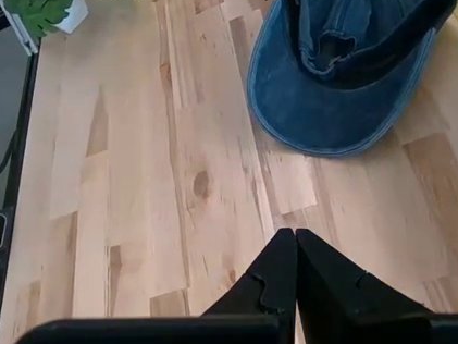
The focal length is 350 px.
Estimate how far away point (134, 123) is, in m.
0.437
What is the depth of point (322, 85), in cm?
34.9
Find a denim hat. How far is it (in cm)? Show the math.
Pixel: (347, 35)
Edge pixels: (263, 28), (415, 86)
Size in pixels = √((415 - 263)² + (86 - 28)²) = 163 px
Physical size ≈ 15.2 cm
Distance = focal length × physical size / size in pixels = 350 × 15.2 / 163 = 32.6 cm
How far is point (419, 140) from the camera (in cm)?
31.7
